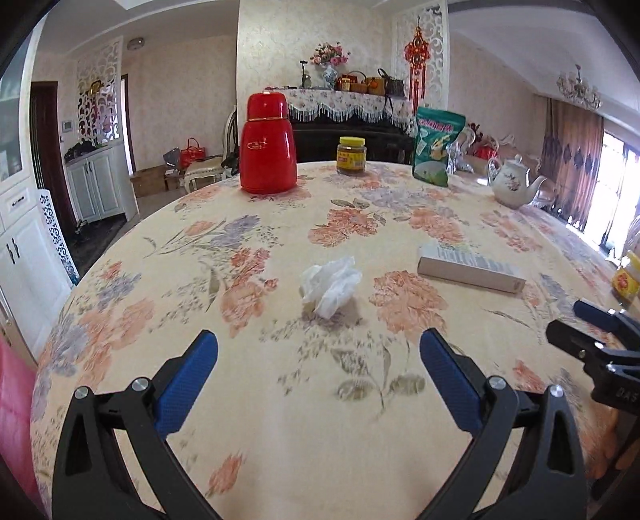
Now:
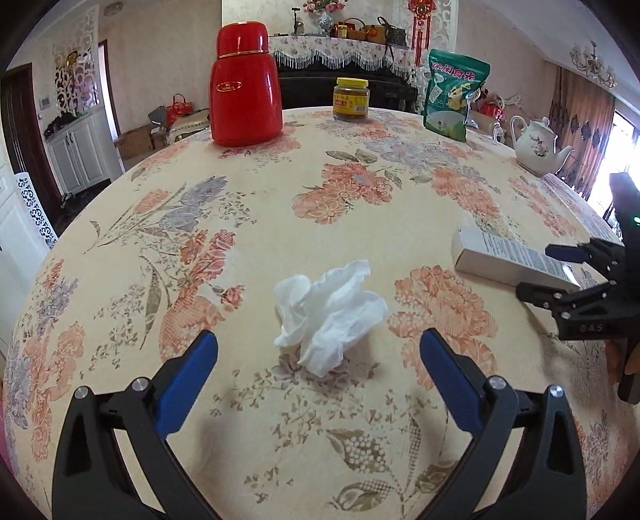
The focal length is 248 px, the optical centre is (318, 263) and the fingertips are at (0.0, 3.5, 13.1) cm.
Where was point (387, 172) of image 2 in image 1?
[376, 214]
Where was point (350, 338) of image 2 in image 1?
[343, 293]
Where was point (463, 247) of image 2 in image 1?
[421, 255]
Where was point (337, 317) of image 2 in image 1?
[336, 283]
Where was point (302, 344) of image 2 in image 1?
[316, 301]
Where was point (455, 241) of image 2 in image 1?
[417, 255]
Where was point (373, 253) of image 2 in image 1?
[360, 263]
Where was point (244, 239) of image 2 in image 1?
[276, 254]
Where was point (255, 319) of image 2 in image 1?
[286, 296]
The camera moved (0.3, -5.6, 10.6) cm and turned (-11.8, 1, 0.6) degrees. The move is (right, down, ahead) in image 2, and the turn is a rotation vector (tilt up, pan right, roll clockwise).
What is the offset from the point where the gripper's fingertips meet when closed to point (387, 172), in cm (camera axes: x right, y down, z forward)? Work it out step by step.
In image 1: (376, 214)
Lens distortion: too large to triangulate
Depth by eye ≈ 31.3 cm
Right of the camera ≈ 9.4 cm
Down from the camera ≈ -12.5 cm
Offset = (right, down, depth) − fingertips = (9.4, -12.5, 31.3) − (0.0, 3.5, 13.1) = (9.4, -16.0, 18.2) cm
Between the fingers? no
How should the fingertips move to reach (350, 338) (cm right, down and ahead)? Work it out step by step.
In image 1: (343, 293)
Lens distortion: small
Corrected for the turn = (343, 293) rotated by (11.8, -1, -0.6) degrees = (339, 241)
Disparity in y = 241 − 338 = -97 px
Pixels from centre = 241 − 263 = -22 px
Depth = (focal length × move down − pixels from centre × move ahead) ÷ disparity = (248 × (-5.6) − (-22) × 10.6) ÷ (-97) = (-1388.8 − (-233.2)) ÷ (-97) = -1155.6 ÷ (-97) = 11.9 cm
Right of the camera ≈ 1.6 cm
Down from the camera ≈ 3.8 cm
Offset = (right, down, depth) − fingertips = (1.6, 3.8, 11.9) − (0.0, 3.5, 13.1) = (1.6, 0.3, -1.2) cm
Between the fingers? yes
